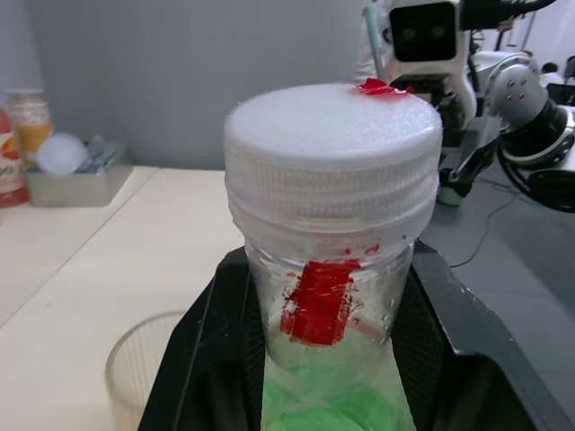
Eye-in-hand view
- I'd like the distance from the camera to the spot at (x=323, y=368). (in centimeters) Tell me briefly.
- The camera is separated from the spot at (x=323, y=368) by 7.6 centimeters.
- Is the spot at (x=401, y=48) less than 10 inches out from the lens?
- Yep.
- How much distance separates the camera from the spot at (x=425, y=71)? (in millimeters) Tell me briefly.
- The distance between the lens and the spot at (x=425, y=71) is 211 millimeters.
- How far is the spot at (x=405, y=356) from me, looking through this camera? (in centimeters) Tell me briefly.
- Looking through the camera, the spot at (x=405, y=356) is about 7.1 centimeters away.
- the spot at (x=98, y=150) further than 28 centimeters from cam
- Yep.
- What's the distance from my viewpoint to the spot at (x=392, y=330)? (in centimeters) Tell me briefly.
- From the viewpoint of this photo, the spot at (x=392, y=330) is 7.8 centimeters away.
